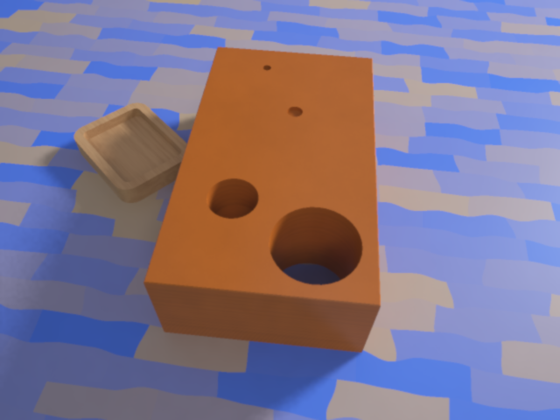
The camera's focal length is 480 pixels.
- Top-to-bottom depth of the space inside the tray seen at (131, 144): 0.8 cm
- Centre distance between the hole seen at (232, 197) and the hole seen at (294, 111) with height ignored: 8.2 cm
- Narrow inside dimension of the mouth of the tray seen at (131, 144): 4.8 cm
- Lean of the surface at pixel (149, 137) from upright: 90°
